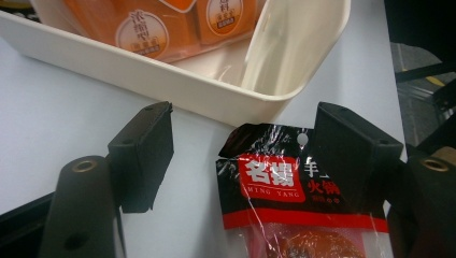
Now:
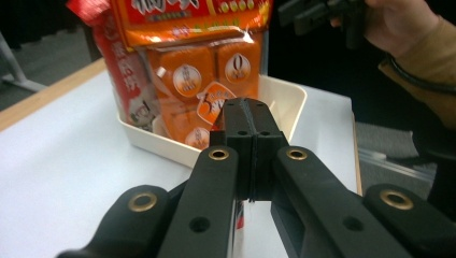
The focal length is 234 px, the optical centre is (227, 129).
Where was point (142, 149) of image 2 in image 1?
[43, 63]
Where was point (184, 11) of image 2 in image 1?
out of view
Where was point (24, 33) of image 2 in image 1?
out of view
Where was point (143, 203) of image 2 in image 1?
on the gripper
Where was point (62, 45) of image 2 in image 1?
out of view
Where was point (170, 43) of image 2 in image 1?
out of view
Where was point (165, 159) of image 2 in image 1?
[88, 80]
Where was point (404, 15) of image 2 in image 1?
out of view
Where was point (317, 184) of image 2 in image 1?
on the gripper
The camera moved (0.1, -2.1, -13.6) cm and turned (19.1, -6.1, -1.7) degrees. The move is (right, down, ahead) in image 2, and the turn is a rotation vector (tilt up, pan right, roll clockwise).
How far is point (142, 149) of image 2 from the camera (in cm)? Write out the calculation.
Match in image 1: (43, 63)
Lens distortion: small
Corrected for the turn = (43, 63) rotated by (-19.1, 6.1, 1.7) degrees = (87, 140)
Disparity in x = 87 - 142 = -55 px
Pixels from centre = 87 - 227 = -140 px
Depth = (focal length * move right - pixels from centre * move ahead) / disparity = (234 * 0.1 - (-140) * (-13.6)) / (-55) = (23.4 - 1904) / (-55) = -1880.6 / (-55) = 34.2 cm
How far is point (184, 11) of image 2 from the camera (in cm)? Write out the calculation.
Match in image 1: out of view, so can't triangulate
Depth ~ 24.4 cm
